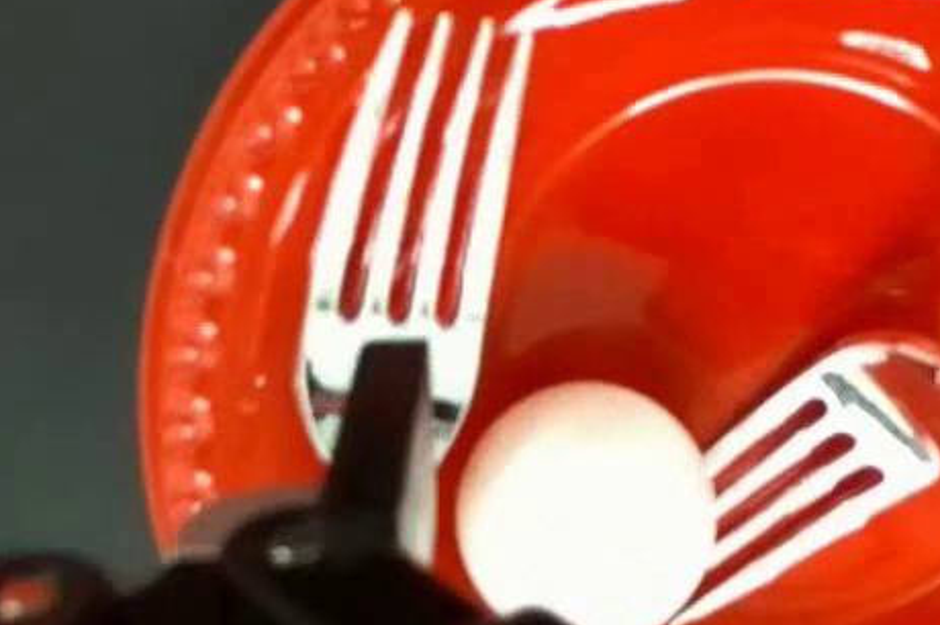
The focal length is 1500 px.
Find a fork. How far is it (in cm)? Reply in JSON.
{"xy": [368, 289], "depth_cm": 20.3}
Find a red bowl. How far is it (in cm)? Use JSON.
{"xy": [932, 43], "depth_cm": 21.7}
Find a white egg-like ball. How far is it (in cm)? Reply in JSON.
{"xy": [587, 513], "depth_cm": 22.8}
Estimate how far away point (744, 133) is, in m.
0.233
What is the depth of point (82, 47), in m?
0.249
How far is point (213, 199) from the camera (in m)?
0.195
